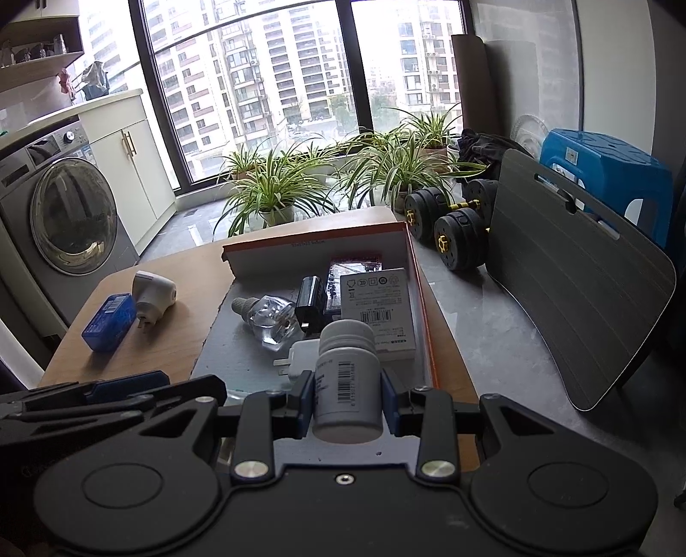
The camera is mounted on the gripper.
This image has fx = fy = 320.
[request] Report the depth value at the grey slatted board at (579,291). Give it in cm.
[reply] Maybe 52.1 cm.
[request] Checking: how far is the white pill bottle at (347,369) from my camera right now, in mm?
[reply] It's 121 mm away.
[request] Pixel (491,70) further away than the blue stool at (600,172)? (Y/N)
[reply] Y
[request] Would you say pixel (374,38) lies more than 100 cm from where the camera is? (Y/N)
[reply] Y
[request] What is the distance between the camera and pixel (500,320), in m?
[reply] Roughly 0.771 m.
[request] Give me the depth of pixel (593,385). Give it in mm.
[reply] I'd say 480 mm.
